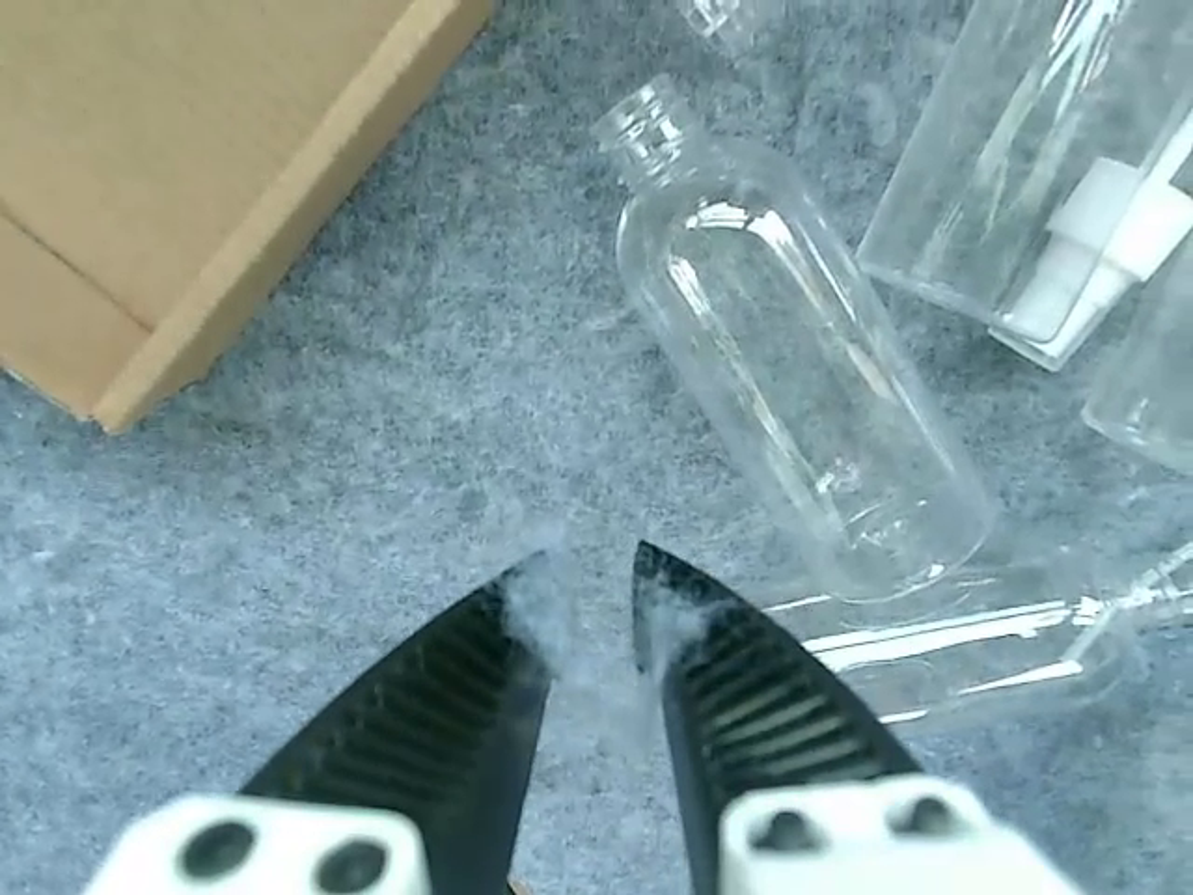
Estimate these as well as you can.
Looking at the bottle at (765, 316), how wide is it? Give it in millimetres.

About 46 mm across.

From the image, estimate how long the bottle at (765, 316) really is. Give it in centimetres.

I make the bottle at (765, 316) about 13.7 cm.

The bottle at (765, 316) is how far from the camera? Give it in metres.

It's about 0.191 m away.

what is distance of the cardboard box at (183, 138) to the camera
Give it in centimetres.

Its depth is about 17.9 cm.

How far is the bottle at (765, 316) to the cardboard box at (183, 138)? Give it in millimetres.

I get 131 mm.

